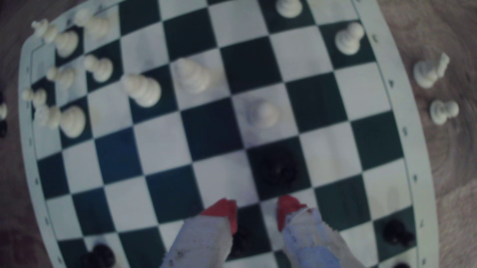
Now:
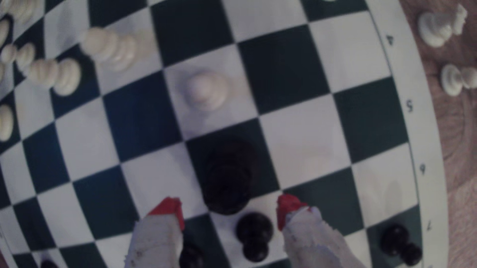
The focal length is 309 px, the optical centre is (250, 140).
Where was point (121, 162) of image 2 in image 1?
[193, 161]
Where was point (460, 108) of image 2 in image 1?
[446, 133]
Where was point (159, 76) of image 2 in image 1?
[228, 101]
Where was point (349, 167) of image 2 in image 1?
[361, 174]
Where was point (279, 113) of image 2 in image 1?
[313, 133]
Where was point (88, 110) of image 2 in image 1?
[167, 120]
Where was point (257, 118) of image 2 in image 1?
[298, 136]
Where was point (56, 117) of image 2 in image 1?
[134, 123]
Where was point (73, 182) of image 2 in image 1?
[146, 176]
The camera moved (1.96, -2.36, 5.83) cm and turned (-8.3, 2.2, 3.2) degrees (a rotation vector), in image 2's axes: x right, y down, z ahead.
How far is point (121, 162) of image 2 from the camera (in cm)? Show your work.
Match in image 1: (193, 161)
Lens distortion: too large to triangulate
Estimated depth ~ 14.4 cm
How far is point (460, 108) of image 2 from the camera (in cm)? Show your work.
Match in image 1: (446, 133)
Lens distortion: too large to triangulate
Estimated depth ~ 14.7 cm
